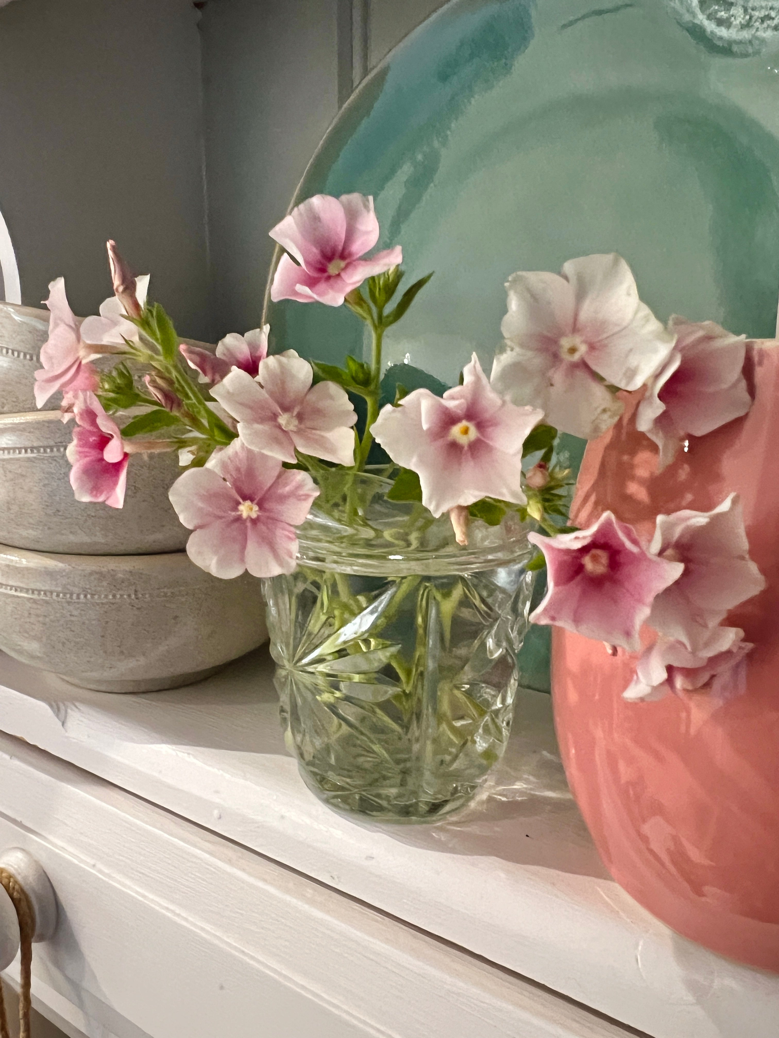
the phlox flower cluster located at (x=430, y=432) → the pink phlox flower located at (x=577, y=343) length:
3.8 cm
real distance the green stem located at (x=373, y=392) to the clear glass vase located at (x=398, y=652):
7.7 cm
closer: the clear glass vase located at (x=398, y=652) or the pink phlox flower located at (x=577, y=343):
the pink phlox flower
